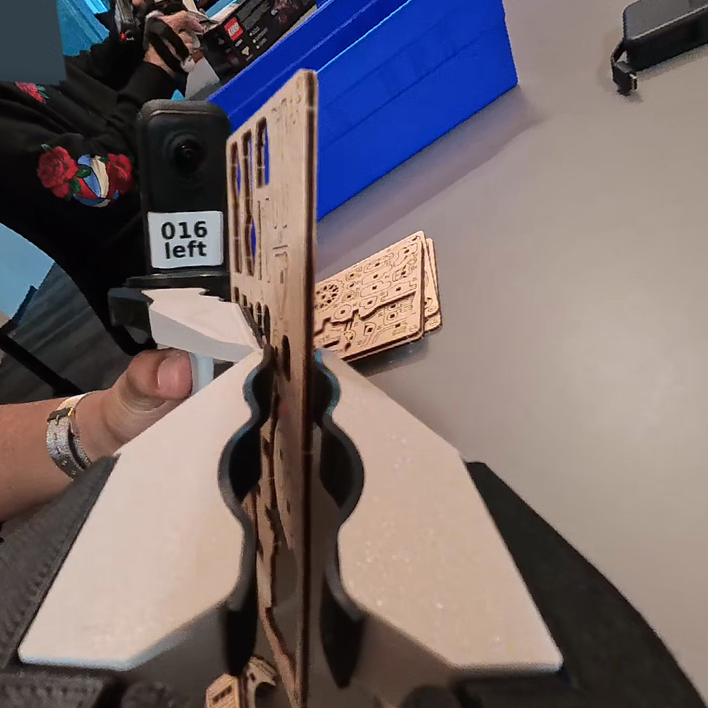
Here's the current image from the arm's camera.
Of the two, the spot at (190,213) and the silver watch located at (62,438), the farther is the silver watch located at (62,438).
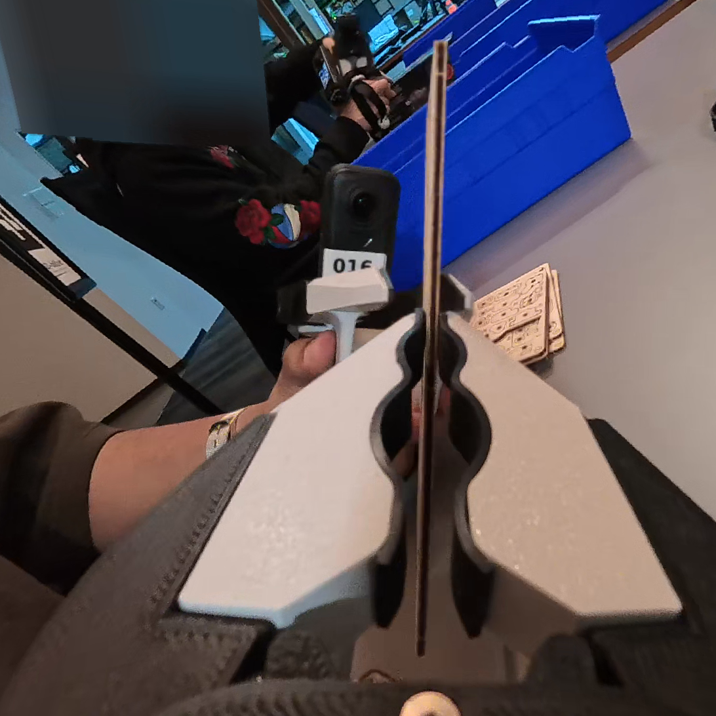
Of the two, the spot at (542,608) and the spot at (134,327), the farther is the spot at (134,327).
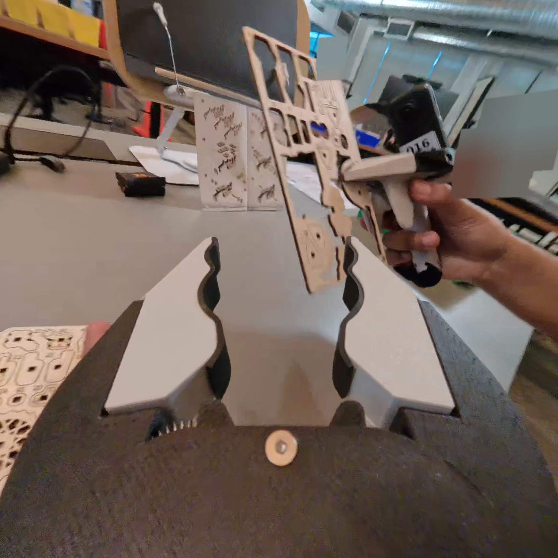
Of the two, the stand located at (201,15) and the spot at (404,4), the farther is the spot at (404,4).
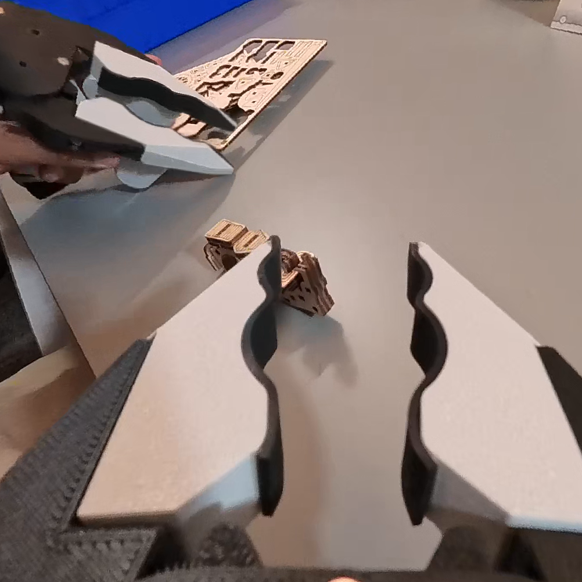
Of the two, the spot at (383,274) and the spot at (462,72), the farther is the spot at (462,72).
